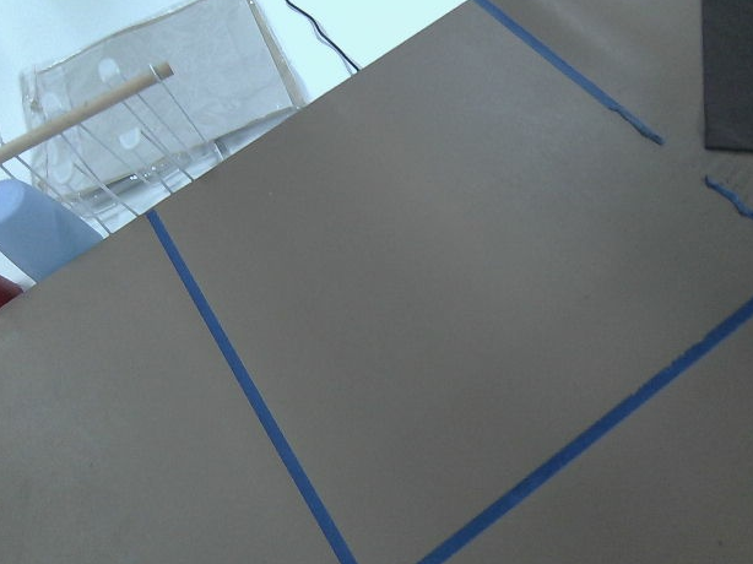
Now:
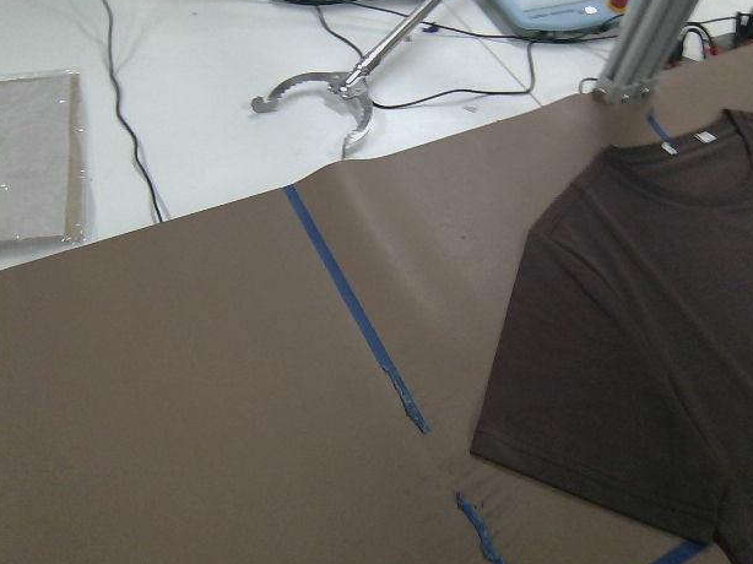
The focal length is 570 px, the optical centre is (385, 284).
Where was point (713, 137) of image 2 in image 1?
out of view
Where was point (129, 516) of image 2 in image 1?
[454, 247]
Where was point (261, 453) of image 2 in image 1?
[534, 187]
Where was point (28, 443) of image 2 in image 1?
[361, 220]
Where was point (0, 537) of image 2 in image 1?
[371, 279]
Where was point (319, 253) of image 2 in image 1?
[522, 37]
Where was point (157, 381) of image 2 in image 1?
[434, 160]
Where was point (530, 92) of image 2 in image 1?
out of view
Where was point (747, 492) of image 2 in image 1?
out of view
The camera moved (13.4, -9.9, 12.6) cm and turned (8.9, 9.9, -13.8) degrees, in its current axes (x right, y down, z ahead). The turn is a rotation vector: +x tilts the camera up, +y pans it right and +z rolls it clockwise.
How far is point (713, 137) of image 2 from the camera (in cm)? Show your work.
Same point in image 1: out of view, so can't triangulate
Estimated depth ≈ 61.9 cm
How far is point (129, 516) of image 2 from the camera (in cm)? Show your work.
Same point in image 1: (454, 247)
Lens distortion: small
Corrected for the turn = (454, 247) rotated by (-8.9, -9.9, 13.8) degrees = (352, 341)
Parallax in x = 352 - 129 = 223 px
Pixels from centre = 352 - 385 = -33 px
Depth = (focal length · move right - pixels from centre · move ahead) / parallax = (570 · 13.4 - (-33) · 12.6) / 223 = (7638 - (-415.8)) / 223 = 8053.8 / 223 = 36.1 cm
